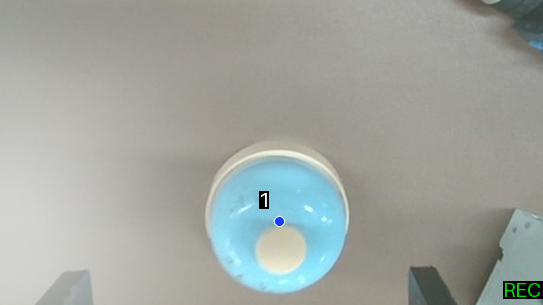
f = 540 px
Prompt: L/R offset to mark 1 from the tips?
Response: right by 0.9cm

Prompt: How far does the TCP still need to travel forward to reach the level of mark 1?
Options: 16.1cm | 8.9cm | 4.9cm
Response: 4.9cm

